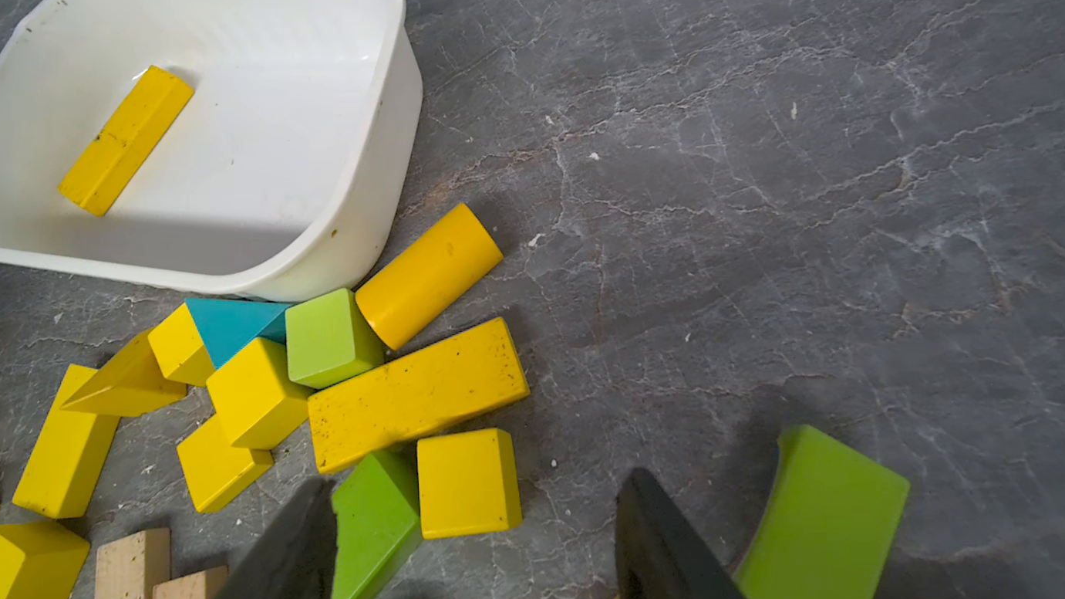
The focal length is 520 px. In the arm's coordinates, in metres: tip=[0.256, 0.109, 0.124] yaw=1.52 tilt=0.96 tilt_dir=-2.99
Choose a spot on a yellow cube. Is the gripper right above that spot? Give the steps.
Yellow cube: at (467, 502)
Going straight down, the gripper lands at: (553, 511)
Gap right in the picture ~ -0.024 m
Gap up in the picture ~ 0.003 m
Picture right, in the arm's axes = (cos(yaw), sin(yaw)) = (cos(1.52), sin(1.52)) = (0.051, 0.999)
Picture up, in the arm's axes = (-sin(yaw), cos(yaw)) = (-0.999, 0.051)
Move = gap right * picture right + gap up * picture up = -0.024 * (0.051, 0.999) + 0.003 * (-0.999, 0.051) = (-0.004, -0.024) m
Goal = tip + move = (0.256, 0.109) + (-0.004, -0.024) = (0.252, 0.085) m
Length of the move = sqrt((-0.004)**2 + (-0.024)**2) = 0.024 m
Lined up (within 0.02 m)? 0.024 >= 0.02, so no
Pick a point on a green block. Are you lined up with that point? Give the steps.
Green block: at (375, 521)
Going straight down, the gripper lands at: (553, 511)
Gap right in the picture ~ -0.058 m
Gap up in the picture ~ -0.004 m
Picture right, in the arm's axes = (cos(yaw), sin(yaw)) = (cos(1.52), sin(1.52)) = (0.051, 0.999)
Picture up, in the arm's axes = (-sin(yaw), cos(yaw)) = (-0.999, 0.051)
Move = gap right * picture right + gap up * picture up = -0.058 * (0.051, 0.999) + (-0.004) * (-0.999, 0.051) = (0.001, -0.058) m
Goal = tip + move = (0.256, 0.109) + (0.001, -0.058) = (0.257, 0.051) m
Length of the move = sqrt(0.001**2 + (-0.058)**2) = 0.058 m
Lined up (within 0.02 m)? 0.058 >= 0.02, so no
